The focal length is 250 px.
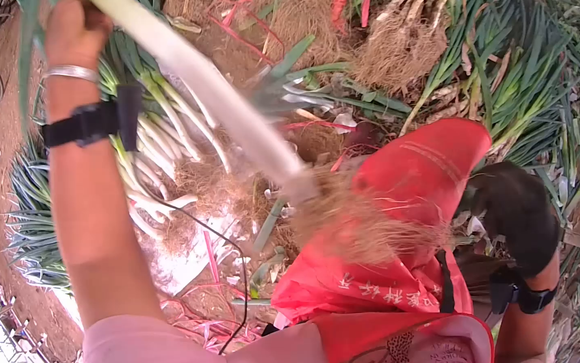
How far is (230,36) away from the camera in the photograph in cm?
73.4

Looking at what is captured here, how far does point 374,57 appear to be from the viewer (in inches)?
21.28

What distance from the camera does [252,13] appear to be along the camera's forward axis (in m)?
0.645

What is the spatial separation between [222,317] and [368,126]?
0.849 metres

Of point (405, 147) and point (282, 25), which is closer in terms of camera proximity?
point (405, 147)

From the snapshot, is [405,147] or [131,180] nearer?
[405,147]

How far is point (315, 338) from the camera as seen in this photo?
0.221 metres

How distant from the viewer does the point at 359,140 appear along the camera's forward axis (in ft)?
2.247

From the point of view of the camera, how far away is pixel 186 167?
72.8 centimetres

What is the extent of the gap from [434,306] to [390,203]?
0.179 meters

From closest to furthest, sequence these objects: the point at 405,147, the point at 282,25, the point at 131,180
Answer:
the point at 405,147 → the point at 282,25 → the point at 131,180

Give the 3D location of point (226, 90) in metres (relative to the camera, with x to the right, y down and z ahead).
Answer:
(-0.052, -0.074, 0.191)

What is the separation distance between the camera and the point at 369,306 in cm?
29.8

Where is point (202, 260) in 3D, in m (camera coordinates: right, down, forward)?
(-0.299, 0.274, 0.795)

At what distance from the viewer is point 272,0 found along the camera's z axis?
0.638 m

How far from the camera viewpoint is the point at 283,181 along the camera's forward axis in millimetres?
198

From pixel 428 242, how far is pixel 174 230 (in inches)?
29.98

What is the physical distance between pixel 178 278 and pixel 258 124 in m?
0.836

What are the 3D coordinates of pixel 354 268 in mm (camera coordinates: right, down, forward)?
(83, 113, 302)

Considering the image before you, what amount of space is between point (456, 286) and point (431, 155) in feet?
0.924

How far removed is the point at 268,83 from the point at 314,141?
22.9 cm

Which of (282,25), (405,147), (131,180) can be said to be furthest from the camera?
(131,180)
